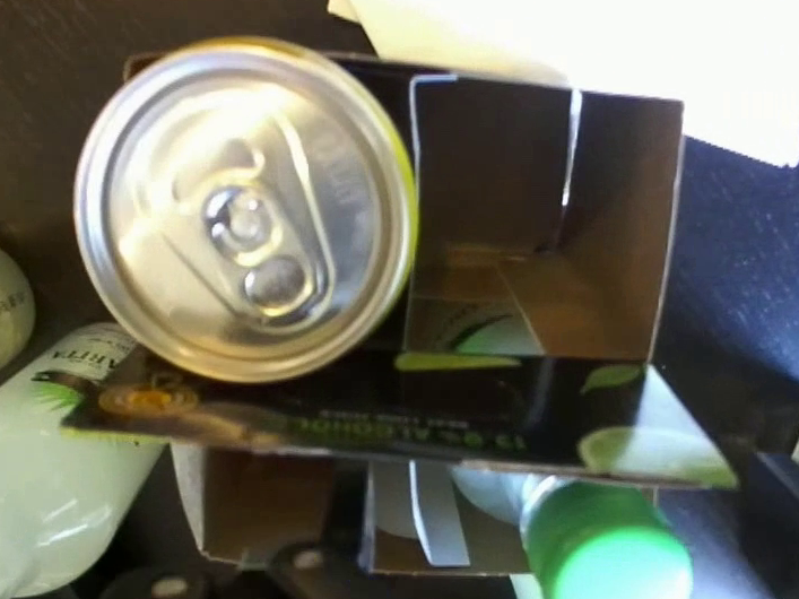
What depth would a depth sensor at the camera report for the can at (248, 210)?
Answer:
13.9 centimetres.
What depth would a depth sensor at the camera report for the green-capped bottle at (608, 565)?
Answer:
13.9 centimetres.
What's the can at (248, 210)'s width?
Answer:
5.7 centimetres.
